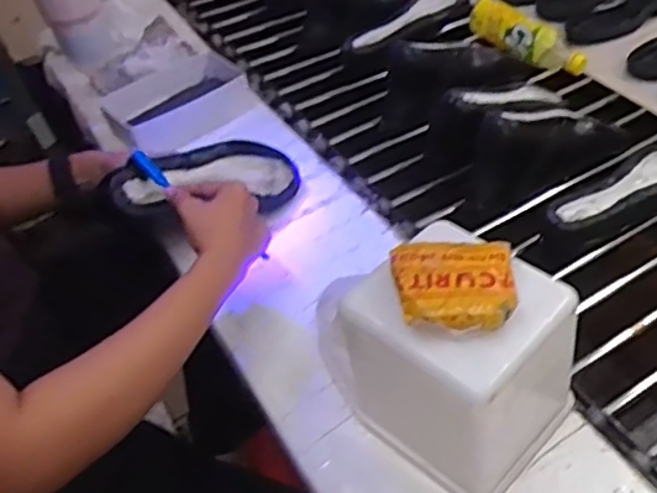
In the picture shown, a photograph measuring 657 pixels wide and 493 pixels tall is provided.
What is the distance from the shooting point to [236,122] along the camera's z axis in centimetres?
104.1

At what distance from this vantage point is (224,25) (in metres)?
1.363

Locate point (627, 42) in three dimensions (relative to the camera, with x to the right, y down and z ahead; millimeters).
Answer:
(498, -339, 1088)

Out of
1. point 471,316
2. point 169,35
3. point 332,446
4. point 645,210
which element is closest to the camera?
point 471,316

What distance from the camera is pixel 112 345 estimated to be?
2.004 ft

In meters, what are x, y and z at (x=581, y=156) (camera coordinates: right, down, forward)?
(0.341, -0.122, 0.886)

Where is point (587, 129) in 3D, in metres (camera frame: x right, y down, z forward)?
(0.342, -0.155, 0.869)

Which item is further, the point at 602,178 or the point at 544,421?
the point at 602,178

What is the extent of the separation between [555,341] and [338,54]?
2.531 ft

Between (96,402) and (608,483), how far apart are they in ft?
1.387

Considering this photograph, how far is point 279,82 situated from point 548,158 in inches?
19.92

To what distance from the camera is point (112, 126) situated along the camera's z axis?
1.110 meters

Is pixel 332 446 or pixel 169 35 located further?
pixel 169 35

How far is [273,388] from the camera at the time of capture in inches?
27.04

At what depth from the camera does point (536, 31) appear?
1.065m

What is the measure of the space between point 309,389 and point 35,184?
444 millimetres

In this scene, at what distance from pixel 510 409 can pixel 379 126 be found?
0.634m

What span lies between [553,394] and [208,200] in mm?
396

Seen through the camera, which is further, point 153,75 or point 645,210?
point 153,75

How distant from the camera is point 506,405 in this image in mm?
485

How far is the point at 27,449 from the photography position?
0.541 meters

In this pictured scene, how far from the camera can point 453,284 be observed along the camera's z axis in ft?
1.623

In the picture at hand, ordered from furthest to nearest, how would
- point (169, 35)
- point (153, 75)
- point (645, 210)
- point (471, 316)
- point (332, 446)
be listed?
point (169, 35)
point (153, 75)
point (645, 210)
point (332, 446)
point (471, 316)
